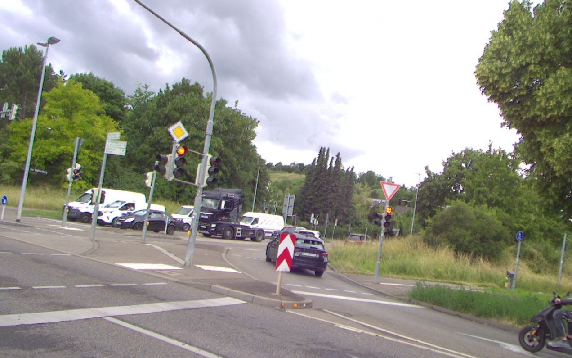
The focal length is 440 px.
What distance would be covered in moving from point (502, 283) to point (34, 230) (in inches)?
862

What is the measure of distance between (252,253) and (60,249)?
1076 centimetres

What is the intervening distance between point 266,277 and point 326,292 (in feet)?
7.22

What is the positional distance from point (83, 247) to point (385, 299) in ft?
31.5

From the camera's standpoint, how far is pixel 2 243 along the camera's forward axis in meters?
12.7

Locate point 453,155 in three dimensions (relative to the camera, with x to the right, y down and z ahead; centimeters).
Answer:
(1762, -236, 4623)

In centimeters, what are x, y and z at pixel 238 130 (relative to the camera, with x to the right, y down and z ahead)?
(-642, -614, 6185)

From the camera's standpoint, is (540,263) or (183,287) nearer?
(183,287)

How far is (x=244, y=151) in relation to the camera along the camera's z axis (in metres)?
68.9

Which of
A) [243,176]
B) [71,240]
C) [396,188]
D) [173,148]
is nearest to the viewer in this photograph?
[71,240]

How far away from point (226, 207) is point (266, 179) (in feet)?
128

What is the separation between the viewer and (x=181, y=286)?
9299 millimetres

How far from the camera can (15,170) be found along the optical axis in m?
46.5

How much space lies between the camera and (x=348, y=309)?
30.8 feet

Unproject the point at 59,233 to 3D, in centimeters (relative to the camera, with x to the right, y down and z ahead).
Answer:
(-945, 223, 1910)

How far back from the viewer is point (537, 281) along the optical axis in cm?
2283

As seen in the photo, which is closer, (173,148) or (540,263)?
(540,263)

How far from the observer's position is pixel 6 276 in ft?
25.8

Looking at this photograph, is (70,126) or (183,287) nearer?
(183,287)

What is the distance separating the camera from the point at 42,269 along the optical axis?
29.9 feet

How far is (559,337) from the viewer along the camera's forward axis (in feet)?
23.7

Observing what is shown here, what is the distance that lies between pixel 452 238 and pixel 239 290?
1968 cm

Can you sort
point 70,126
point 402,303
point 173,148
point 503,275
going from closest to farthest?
point 402,303 < point 503,275 < point 70,126 < point 173,148
